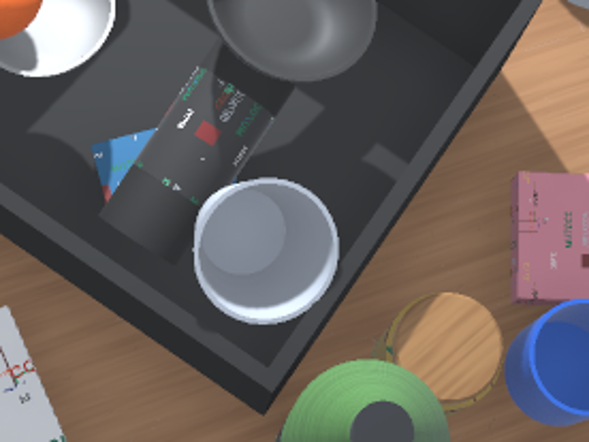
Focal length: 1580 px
How far is the jar seen at (447, 346) from where the picture was taken? Report lengths in inches. Digits only.
38.0

Distance of the mug seen at (579, 364) from the lens? Report lengths in inches. Digits only.
43.0

Distance of the bowl seen at (60, 20) from the lens? Report lengths in inches. Digits only.
40.2

The box seen at (558, 238): more than 20 in from the lens or not?
Yes.

If I'm looking through this camera, how far away is pixel (101, 182)? Report lengths in inches. Digits only.
41.7

Estimate the distance from the camera to pixel (244, 246). Report lengths in inches. Digits only.
38.9

how far apart the mug seen at (579, 364) and pixel (579, 383)
Report lengths in inches. Digits only.
0.5

Compare pixel (368, 71) with pixel (357, 419): which one is closer to the camera?
pixel (357, 419)

